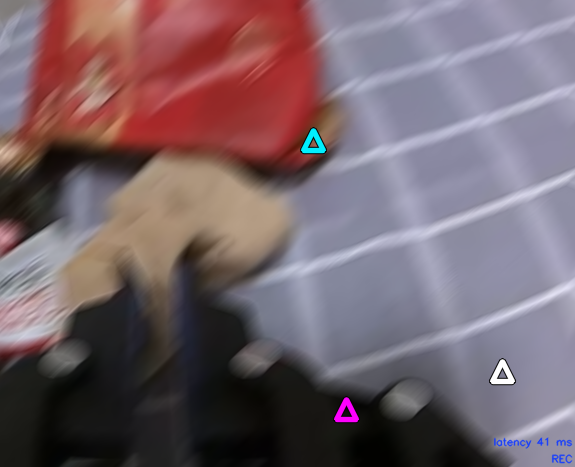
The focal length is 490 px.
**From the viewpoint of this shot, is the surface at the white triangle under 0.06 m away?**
No

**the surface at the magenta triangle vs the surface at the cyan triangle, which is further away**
surface at the cyan triangle

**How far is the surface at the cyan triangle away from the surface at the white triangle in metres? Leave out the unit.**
0.095

